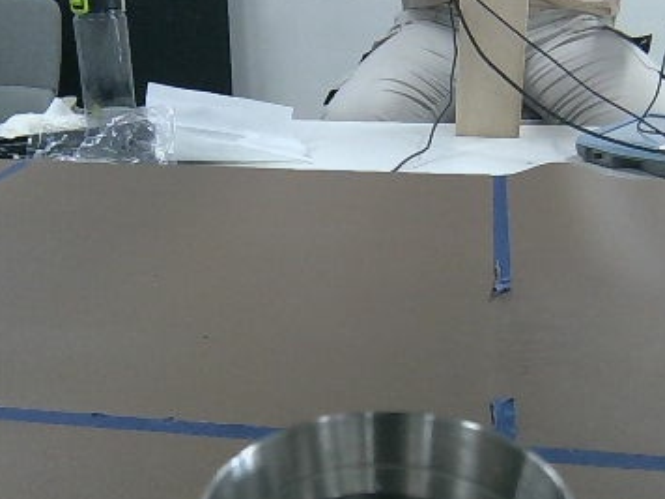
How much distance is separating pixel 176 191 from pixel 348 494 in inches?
22.19

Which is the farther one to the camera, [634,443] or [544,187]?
[544,187]

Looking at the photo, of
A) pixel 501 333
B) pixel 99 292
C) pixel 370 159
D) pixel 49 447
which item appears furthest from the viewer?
pixel 370 159

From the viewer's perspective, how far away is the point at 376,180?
0.690 meters

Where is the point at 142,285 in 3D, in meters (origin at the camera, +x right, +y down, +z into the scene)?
(-0.107, 0.020, 0.494)

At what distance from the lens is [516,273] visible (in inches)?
19.61

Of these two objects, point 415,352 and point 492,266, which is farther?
point 492,266

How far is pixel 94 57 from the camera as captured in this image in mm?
1171

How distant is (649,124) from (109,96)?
0.733 meters

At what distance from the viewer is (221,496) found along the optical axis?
0.114 metres

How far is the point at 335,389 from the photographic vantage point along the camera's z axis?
1.231 ft

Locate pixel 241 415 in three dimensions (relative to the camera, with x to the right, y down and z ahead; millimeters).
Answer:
(-38, 69, 356)

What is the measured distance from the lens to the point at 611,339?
0.417m

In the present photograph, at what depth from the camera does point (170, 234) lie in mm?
577

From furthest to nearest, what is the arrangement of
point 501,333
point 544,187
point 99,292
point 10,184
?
point 10,184 > point 544,187 > point 99,292 > point 501,333

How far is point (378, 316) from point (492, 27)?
0.884 meters

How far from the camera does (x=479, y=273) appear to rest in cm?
49.9

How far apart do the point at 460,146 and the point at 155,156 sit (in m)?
0.437

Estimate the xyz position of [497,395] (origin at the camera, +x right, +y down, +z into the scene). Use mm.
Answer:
(71, 63, 369)

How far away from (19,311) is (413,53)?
1.206 metres

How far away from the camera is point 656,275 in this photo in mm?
491

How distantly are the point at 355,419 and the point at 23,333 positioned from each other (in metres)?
0.347

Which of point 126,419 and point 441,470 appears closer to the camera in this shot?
point 441,470
